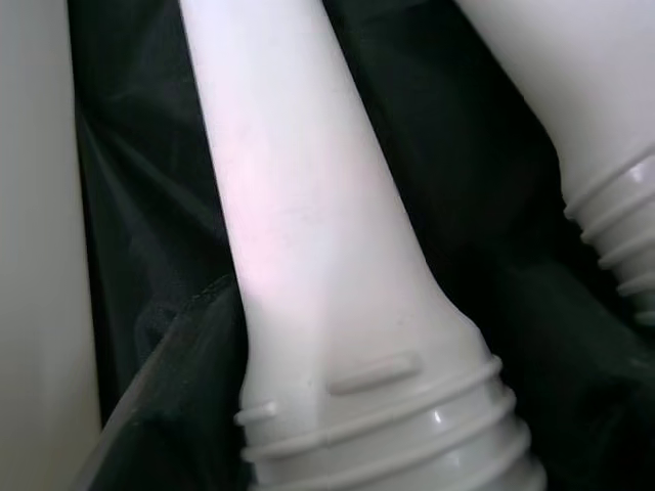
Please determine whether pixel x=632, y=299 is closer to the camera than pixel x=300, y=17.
Yes.
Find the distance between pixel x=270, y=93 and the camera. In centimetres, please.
Approx. 8.6cm.
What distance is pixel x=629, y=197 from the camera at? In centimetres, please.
Approx. 6.5cm.
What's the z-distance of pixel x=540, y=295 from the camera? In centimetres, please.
Approx. 6.8cm.
